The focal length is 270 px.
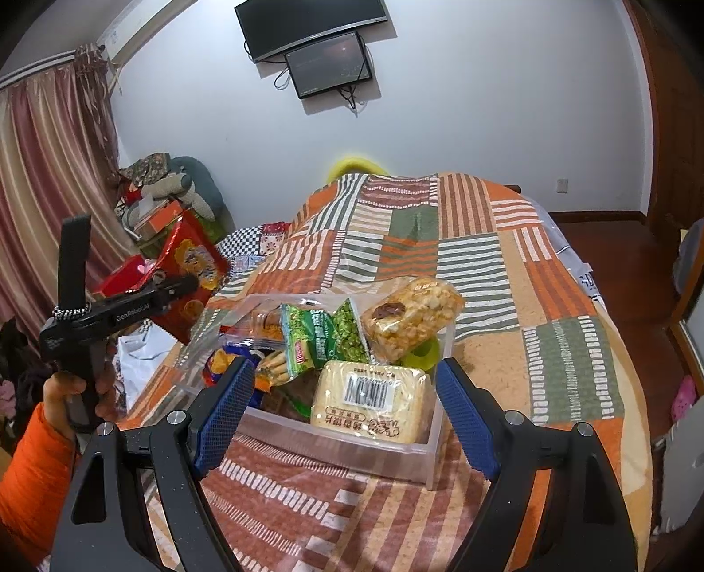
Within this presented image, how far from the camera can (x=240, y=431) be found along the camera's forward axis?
236mm

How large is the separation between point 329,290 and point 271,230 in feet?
2.107

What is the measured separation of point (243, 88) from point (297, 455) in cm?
170.8

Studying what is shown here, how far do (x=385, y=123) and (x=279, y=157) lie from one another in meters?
0.631

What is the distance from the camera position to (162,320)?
8.46 inches

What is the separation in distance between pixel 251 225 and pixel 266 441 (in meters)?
1.745

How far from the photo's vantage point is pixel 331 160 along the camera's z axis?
4.685 feet

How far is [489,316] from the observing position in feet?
1.019

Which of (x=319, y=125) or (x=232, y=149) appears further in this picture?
(x=232, y=149)

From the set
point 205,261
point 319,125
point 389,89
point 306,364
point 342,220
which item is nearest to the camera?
point 306,364

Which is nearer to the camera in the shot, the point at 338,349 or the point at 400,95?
the point at 338,349

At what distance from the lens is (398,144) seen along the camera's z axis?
1.317 metres

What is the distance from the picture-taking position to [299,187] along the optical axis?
5.097 feet

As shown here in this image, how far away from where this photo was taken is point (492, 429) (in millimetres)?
67

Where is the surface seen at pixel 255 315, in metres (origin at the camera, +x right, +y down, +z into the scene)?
(-0.086, 0.026, 0.233)

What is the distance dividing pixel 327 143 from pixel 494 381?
146.6cm

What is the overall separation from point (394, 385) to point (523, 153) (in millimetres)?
1608

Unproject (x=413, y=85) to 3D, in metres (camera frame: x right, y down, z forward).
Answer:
(0.318, -1.016, 1.092)

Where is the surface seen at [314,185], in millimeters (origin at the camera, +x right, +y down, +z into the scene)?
(-215, -595, 1532)

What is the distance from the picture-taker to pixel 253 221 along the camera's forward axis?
1.736 m

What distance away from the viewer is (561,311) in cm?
24.4

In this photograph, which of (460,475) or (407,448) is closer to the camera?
(407,448)

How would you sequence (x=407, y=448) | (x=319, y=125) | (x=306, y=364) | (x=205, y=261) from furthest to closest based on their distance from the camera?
(x=319, y=125) → (x=205, y=261) → (x=306, y=364) → (x=407, y=448)
